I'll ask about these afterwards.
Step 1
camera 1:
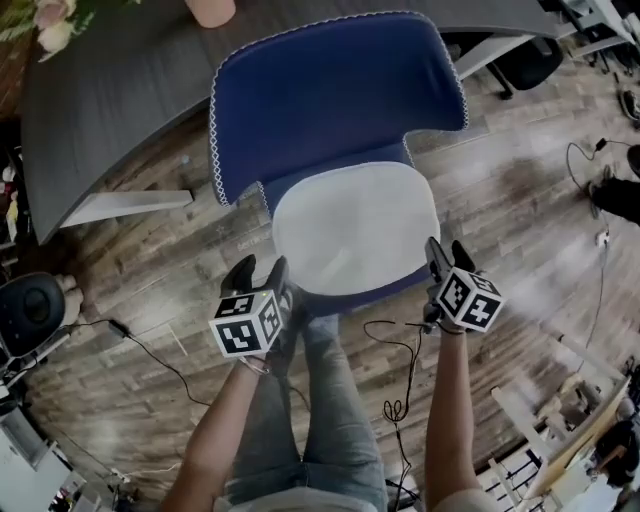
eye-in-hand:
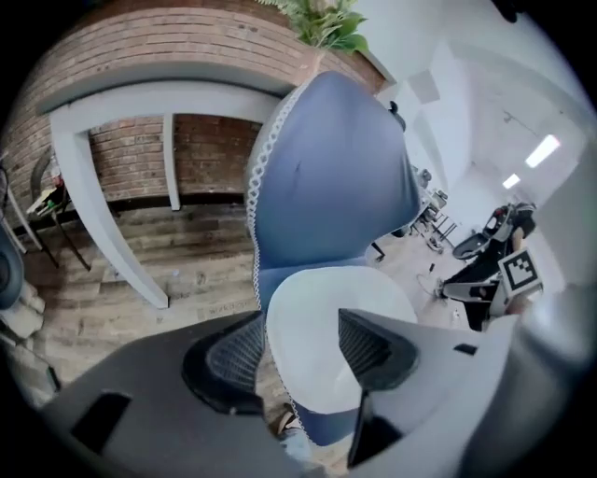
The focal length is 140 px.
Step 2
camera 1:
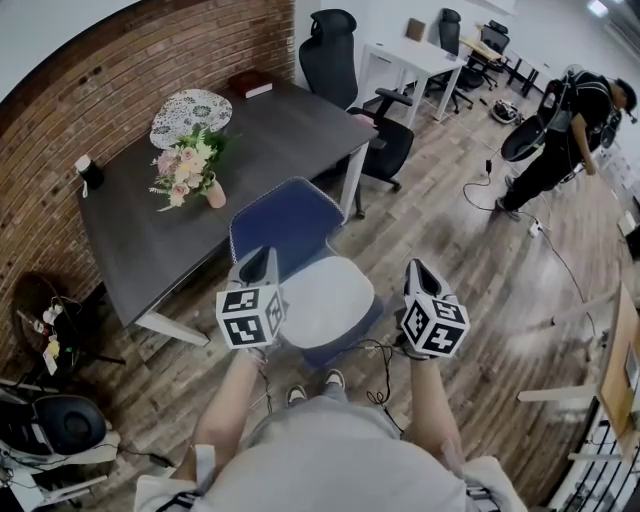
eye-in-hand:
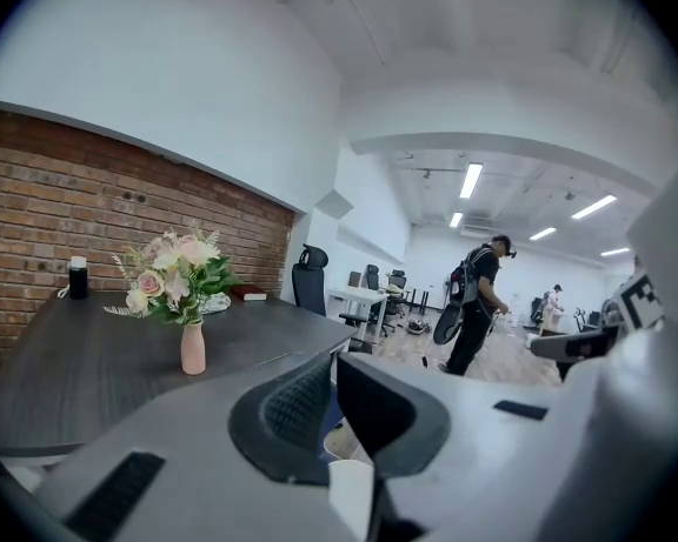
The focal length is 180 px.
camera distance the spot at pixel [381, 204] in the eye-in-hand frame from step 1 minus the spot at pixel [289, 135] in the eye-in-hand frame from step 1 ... 18.1cm
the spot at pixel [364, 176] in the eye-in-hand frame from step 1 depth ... 24.1cm
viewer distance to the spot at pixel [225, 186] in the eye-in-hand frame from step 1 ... 96.8cm
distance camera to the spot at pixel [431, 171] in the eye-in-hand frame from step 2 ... 294.7cm
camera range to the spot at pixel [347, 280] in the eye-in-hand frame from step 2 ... 265.2cm
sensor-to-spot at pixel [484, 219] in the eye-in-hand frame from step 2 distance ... 448.6cm
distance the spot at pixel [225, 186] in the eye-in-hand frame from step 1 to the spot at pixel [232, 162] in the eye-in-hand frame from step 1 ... 19.3cm
